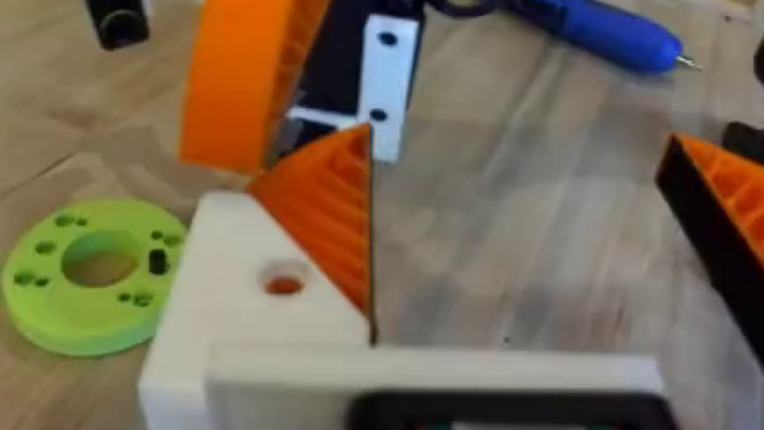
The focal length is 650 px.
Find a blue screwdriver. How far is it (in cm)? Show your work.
Position in the image: (604, 29)
Endpoints: (579, 45), (596, 1)
Size in the image = √((596 - 579)² + (45 - 1)²) = 47 px
Physical size ≈ 4.2 cm
Distance from the camera = focal length × physical size / size in the image = 650 × 4.2 / 47 = 58.1 cm
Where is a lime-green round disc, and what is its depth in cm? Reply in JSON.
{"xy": [79, 318], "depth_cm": 29.0}
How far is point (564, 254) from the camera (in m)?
0.390
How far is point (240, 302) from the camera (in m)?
0.109
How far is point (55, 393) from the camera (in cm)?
28.0
